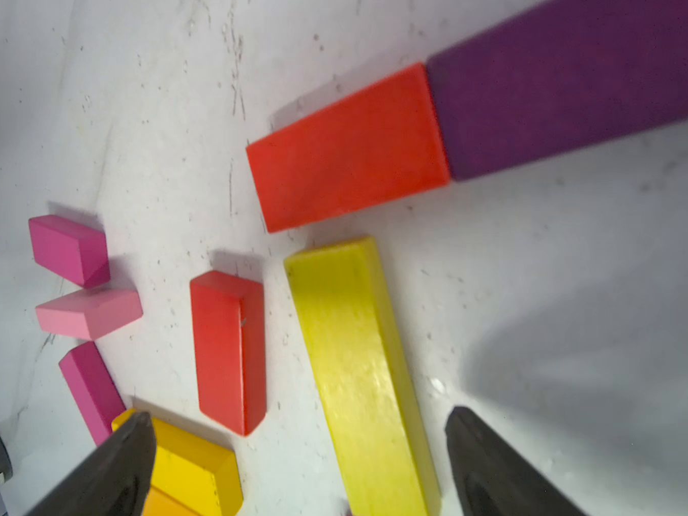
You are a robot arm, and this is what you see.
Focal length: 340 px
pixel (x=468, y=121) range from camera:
8 cm
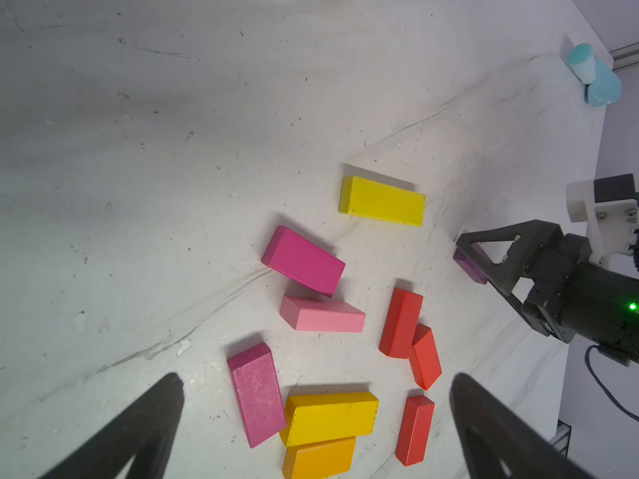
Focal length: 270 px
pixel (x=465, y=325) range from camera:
34 cm
